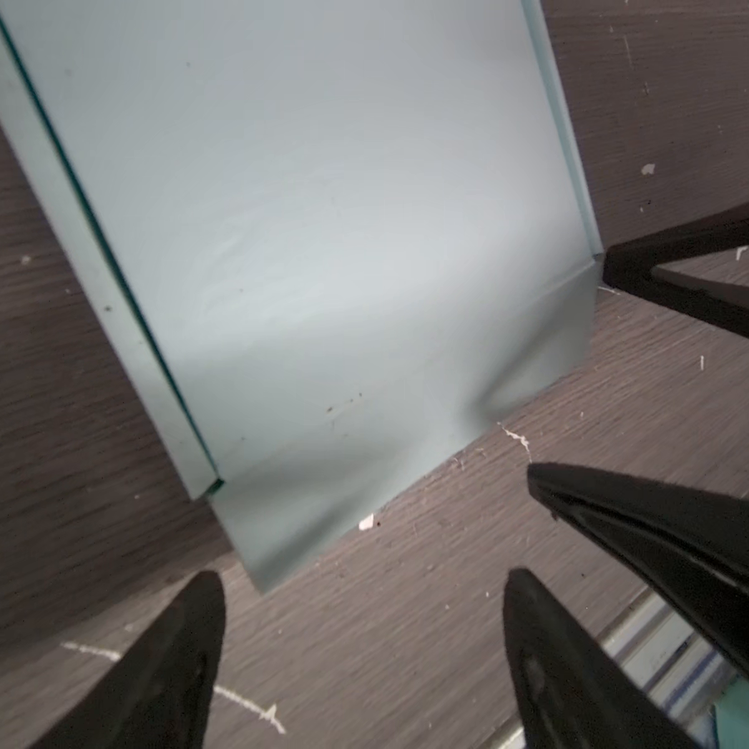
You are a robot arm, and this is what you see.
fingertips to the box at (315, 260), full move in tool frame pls 0.4 inches left, 2.4 inches up and 1.6 inches forward
